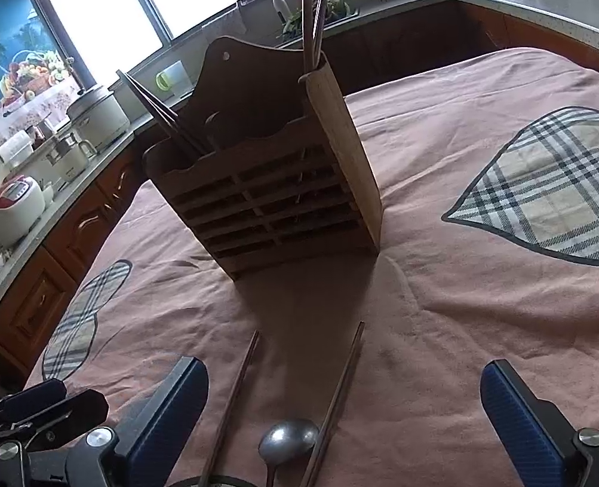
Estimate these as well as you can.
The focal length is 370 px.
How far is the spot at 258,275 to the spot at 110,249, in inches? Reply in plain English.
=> They're about 14.9 inches apart.
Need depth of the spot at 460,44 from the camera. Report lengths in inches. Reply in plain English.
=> Its depth is about 42.3 inches.
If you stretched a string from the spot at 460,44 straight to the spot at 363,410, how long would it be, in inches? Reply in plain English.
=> Just about 51.6 inches.
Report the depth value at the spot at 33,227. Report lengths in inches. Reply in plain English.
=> Roughly 45.1 inches from the viewpoint.
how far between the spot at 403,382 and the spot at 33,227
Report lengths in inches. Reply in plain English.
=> Close to 57.6 inches.
